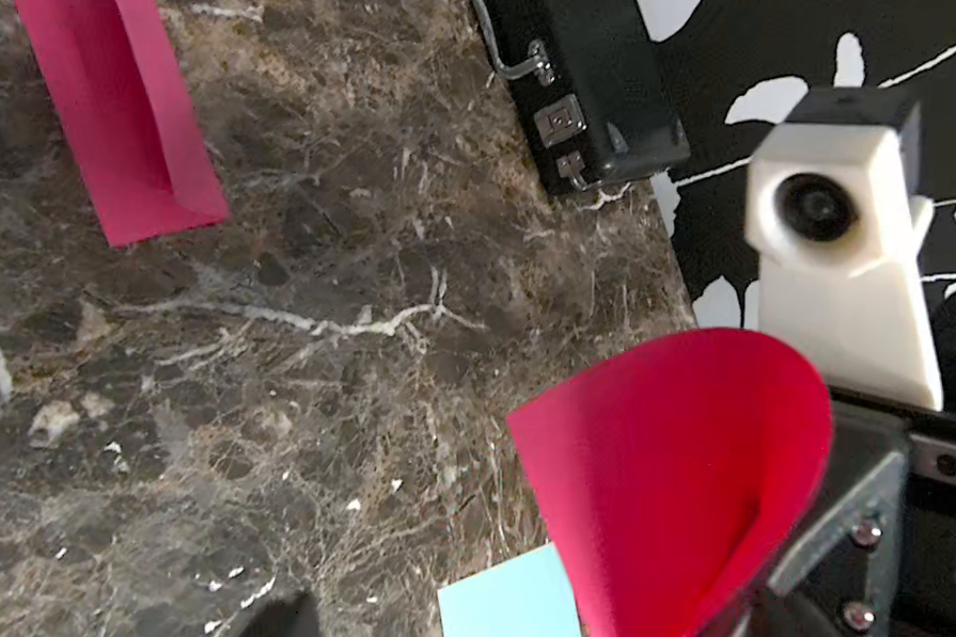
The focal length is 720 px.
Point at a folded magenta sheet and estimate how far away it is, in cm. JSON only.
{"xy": [110, 99], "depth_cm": 30.2}
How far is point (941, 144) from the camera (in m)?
0.705
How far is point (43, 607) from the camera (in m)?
0.230
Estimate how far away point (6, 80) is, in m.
0.271
